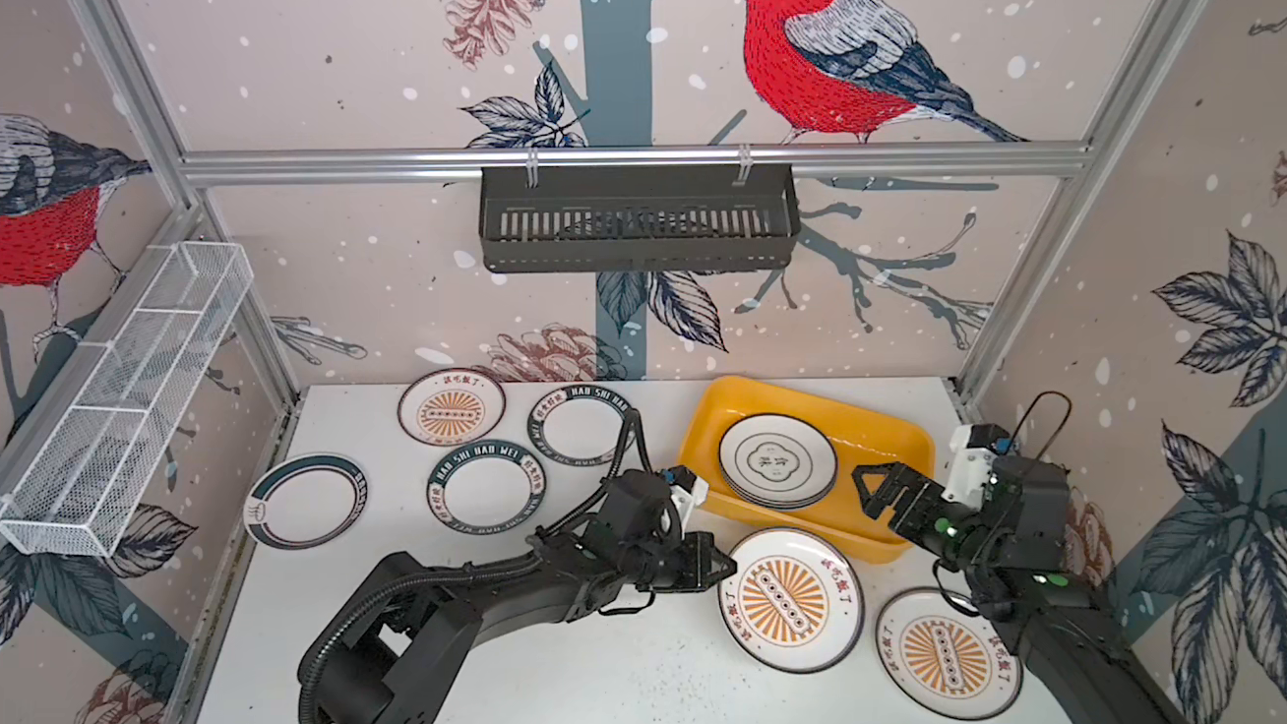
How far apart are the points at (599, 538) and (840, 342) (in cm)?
68.5
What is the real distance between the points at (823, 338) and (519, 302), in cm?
51.3
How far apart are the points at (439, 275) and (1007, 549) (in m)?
0.846
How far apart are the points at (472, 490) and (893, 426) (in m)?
0.654
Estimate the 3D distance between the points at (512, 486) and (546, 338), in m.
0.270
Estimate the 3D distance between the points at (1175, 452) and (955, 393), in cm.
45.0
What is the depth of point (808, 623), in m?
0.861
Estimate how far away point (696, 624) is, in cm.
94.4
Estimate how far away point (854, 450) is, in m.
1.139
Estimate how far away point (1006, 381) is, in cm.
117.5
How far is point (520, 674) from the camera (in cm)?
90.3
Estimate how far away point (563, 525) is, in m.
0.752
